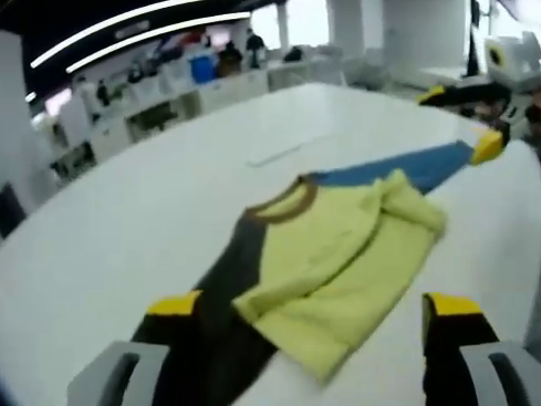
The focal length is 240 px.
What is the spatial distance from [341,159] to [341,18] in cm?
441.6

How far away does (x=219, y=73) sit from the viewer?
7.176ft

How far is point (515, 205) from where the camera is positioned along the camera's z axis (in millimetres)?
264

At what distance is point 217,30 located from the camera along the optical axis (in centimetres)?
466.4

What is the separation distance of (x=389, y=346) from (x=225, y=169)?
0.461 meters

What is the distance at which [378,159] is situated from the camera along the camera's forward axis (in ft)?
1.484

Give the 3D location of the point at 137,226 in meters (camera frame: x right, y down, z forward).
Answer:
(-0.265, 0.046, 0.412)

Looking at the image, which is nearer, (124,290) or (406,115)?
(124,290)

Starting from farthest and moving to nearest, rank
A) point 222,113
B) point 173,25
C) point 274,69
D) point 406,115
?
1. point 173,25
2. point 274,69
3. point 222,113
4. point 406,115

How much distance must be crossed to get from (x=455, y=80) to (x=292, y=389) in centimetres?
244.0

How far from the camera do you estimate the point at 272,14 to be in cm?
470.6

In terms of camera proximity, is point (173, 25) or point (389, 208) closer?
point (389, 208)

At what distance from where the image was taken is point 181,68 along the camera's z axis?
77.76 inches

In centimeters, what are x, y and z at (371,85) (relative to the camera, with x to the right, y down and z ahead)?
(147.7, -181.1, 304.3)

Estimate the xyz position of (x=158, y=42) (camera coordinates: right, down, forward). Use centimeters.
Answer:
(-304.0, -391.0, 443.3)

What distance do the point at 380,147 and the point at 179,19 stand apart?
249.41 inches

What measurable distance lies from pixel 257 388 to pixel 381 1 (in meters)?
5.182

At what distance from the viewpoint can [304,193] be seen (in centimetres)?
40.1

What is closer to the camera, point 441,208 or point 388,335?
point 388,335

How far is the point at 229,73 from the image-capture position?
7.222 feet

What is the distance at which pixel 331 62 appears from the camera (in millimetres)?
2367

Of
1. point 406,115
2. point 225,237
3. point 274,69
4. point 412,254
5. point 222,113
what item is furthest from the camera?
point 274,69

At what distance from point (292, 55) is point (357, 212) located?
2990mm
